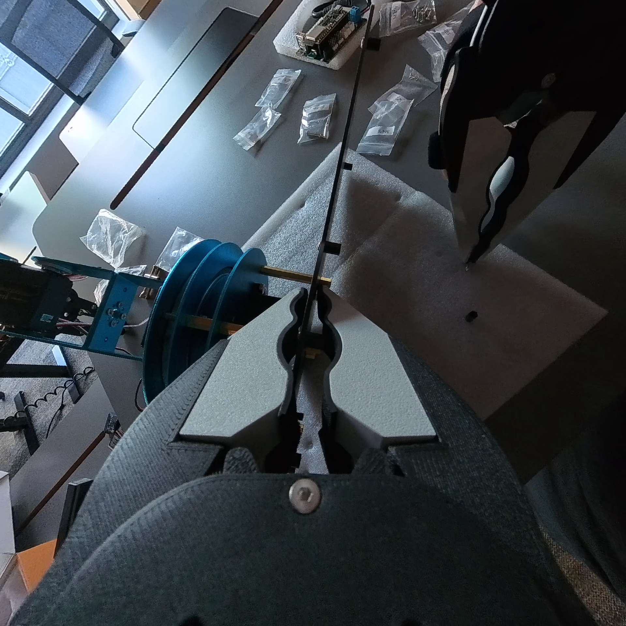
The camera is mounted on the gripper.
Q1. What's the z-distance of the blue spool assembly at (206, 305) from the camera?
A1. I'd estimate 0.14 m.

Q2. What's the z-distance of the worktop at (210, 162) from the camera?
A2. I'd estimate 0.37 m.

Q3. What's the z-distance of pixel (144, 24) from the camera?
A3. I'd estimate 1.33 m.

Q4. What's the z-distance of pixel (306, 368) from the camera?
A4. I'd estimate 0.25 m.

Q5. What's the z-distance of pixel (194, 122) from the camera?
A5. I'd estimate 0.40 m.

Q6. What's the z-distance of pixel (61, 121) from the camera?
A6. I'd estimate 2.17 m.

